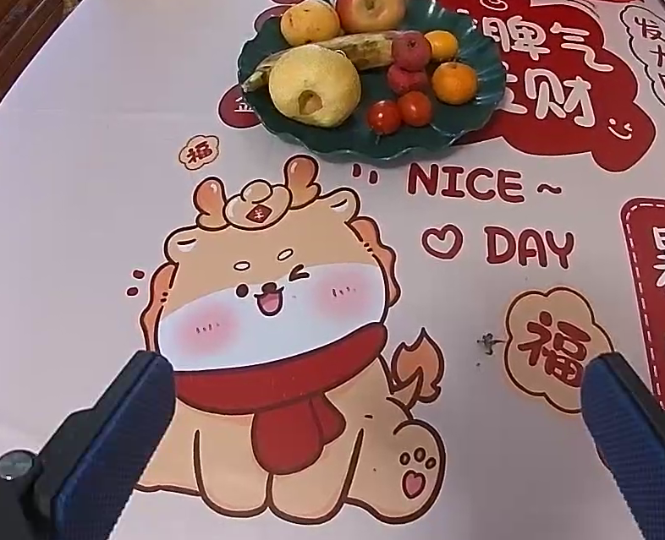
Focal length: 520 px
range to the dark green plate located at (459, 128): 40 cm
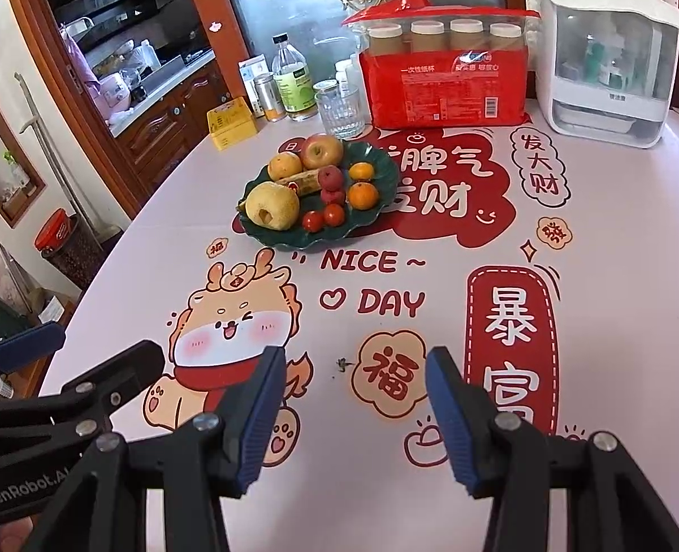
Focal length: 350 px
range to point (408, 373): 32 cm
